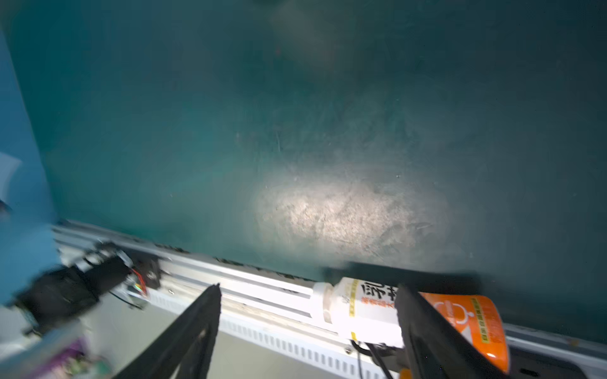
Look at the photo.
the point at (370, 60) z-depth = 0.222 m
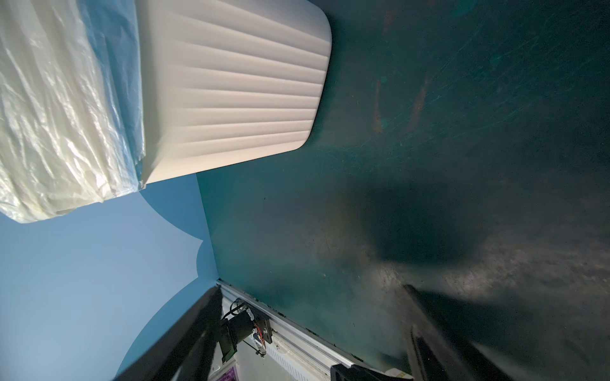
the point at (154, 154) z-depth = 0.188 m
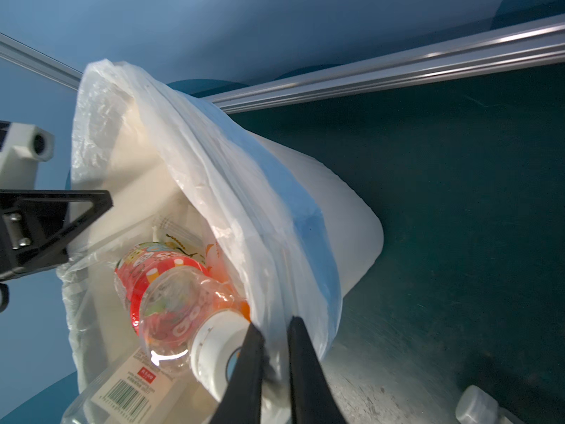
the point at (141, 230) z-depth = 0.262 m
